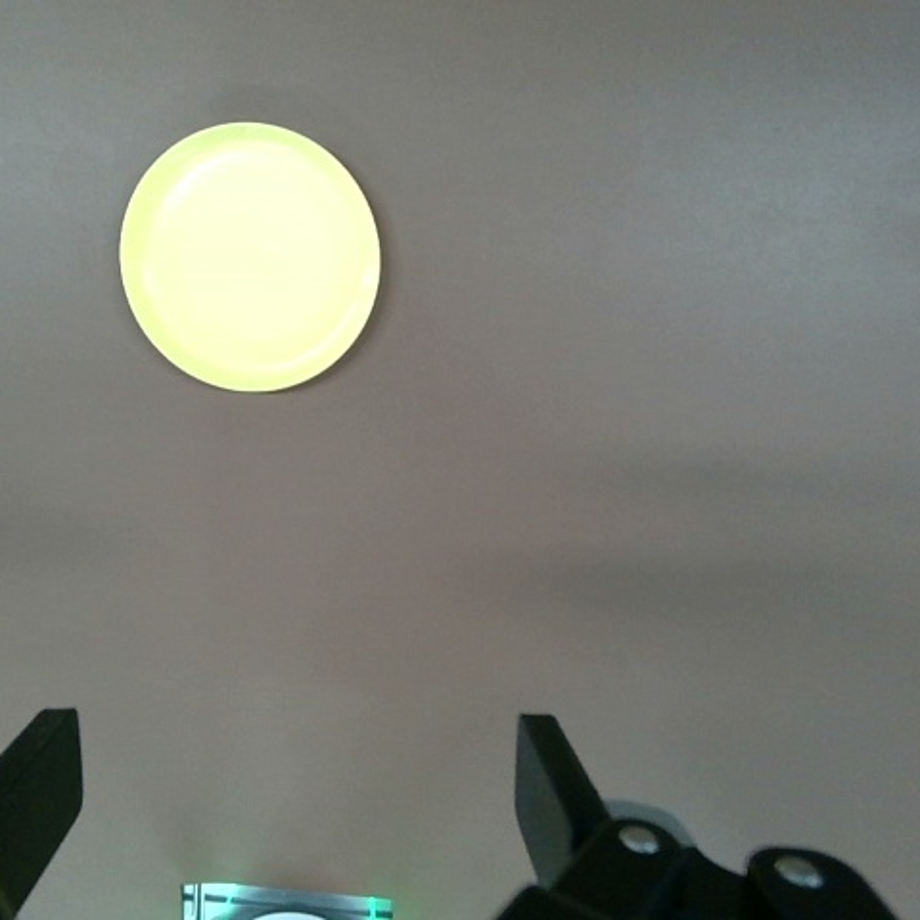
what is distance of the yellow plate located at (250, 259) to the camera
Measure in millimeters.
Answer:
539 millimeters
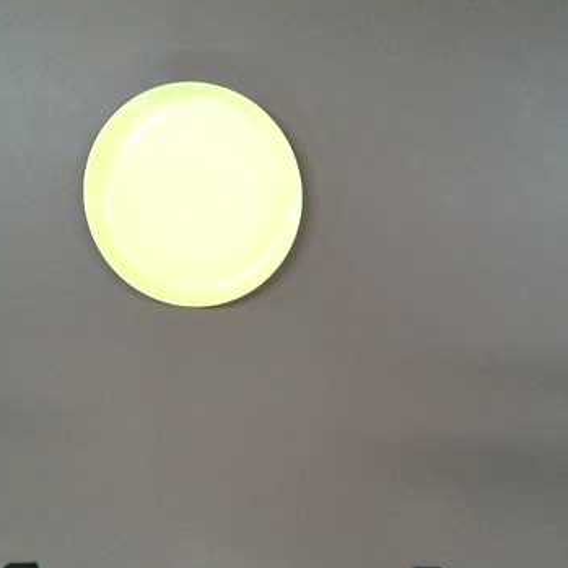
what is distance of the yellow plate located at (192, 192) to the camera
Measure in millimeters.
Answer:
545 millimeters
